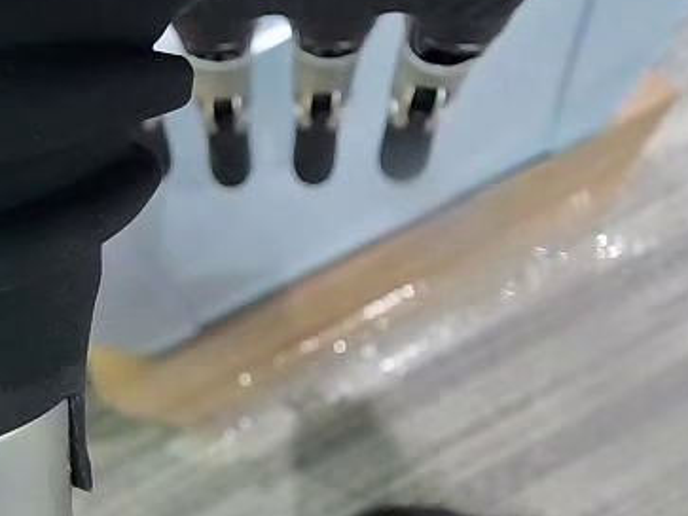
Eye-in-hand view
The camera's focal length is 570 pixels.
Operator: If you measured from the camera, would the surface at [421, 59] or the surface at [687, 351] be closer? Format: JSON
Robot: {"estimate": "surface at [421, 59]"}
Operator: Please compare the surface at [12, 435] and the surface at [571, 454] and say which is nearer to the camera. Format: JSON
Robot: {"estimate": "surface at [12, 435]"}
Operator: Is the surface at [577, 25] farther from the camera than the surface at [423, 93]? Format: JSON
Robot: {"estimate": true}
Operator: Looking at this photo, what's the depth of the surface at [681, 253]? Use cm. Format: JSON
Robot: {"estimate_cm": 61.9}
Operator: From the surface at [577, 25], how far is the surface at [571, 454]? Use cm. Format: JSON
Robot: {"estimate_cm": 40.1}
Operator: Straight-line distance, the surface at [681, 253] to the surface at [421, 59]? Use cm. Format: JSON
Robot: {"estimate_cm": 58.7}
